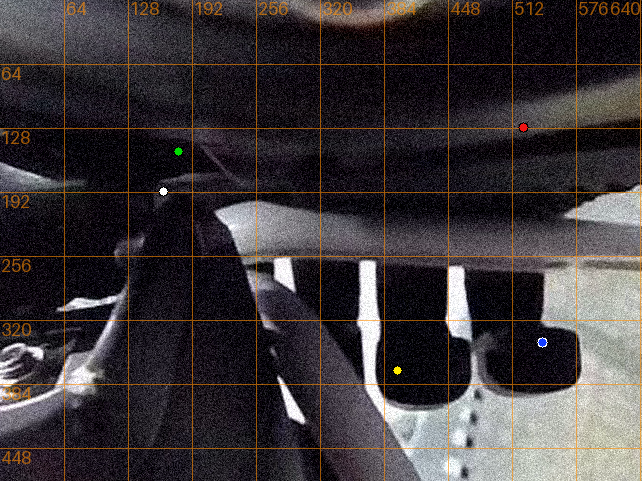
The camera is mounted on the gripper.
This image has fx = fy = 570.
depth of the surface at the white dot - 68 millimetres
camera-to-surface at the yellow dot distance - 122 millimetres
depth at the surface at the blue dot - 130 millimetres
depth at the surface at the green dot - 64 millimetres
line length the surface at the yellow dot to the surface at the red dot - 71 millimetres
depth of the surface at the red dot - 64 millimetres
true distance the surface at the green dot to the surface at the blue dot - 99 millimetres
